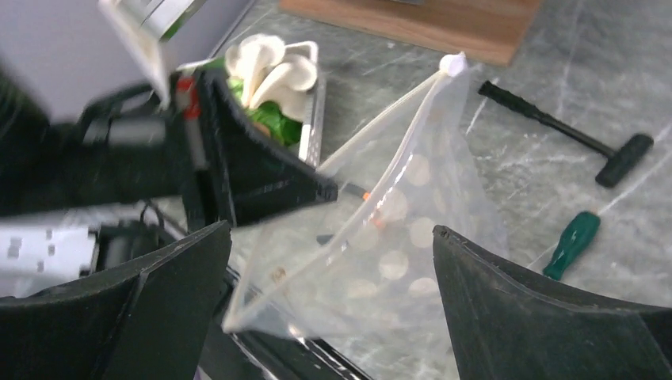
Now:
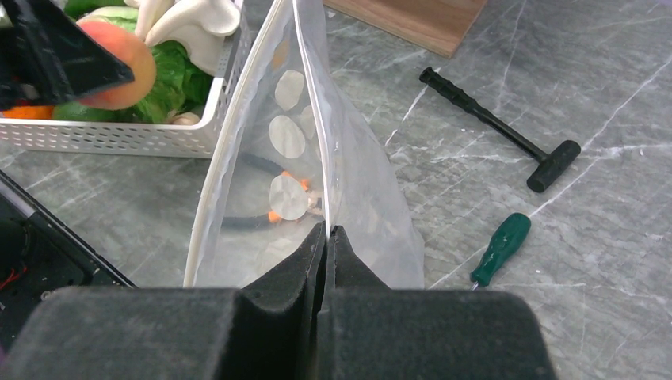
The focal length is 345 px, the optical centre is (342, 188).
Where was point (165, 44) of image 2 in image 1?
[263, 105]
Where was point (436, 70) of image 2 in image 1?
[494, 81]
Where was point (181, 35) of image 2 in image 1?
[274, 96]
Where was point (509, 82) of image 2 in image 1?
[570, 81]
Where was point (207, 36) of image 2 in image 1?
[293, 93]
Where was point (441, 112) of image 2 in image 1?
[502, 120]
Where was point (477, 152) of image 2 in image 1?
[541, 155]
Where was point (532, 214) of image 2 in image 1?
[603, 209]
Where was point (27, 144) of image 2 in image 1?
hidden
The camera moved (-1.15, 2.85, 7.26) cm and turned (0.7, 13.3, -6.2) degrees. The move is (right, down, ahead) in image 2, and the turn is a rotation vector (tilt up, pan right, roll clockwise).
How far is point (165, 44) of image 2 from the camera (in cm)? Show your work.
Match in image 1: (263, 105)
Lens distortion: small
With the camera's turn undone = (263, 105) rotated by (-0.7, -13.3, 6.2) degrees = (183, 90)
Parallax in y = 90 − 44 = 46 px
Pixels from centre = 90 − 188 = -98 px
Depth = (focal length × move down − pixels from centre × move ahead) / parallax = (345 × 2.85 − (-98) × 7.26) / 46 = (983.25 − (-711.48)) / 46 = 1694.73 / 46 = 36.8 cm
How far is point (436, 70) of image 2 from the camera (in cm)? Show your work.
Match in image 1: (494, 81)
Lens distortion: small
With the camera's turn undone = (494, 81) rotated by (-0.7, -13.3, 6.2) degrees = (415, 105)
Parallax in y = 105 − 70 = 35 px
Pixels from centre = 105 − 188 = -83 px
Depth = (focal length × move down − pixels from centre × move ahead) / parallax = (345 × 2.85 − (-83) × 7.26) / 35 = (983.25 − (-602.58)) / 35 = 1585.83 / 35 = 45.3 cm
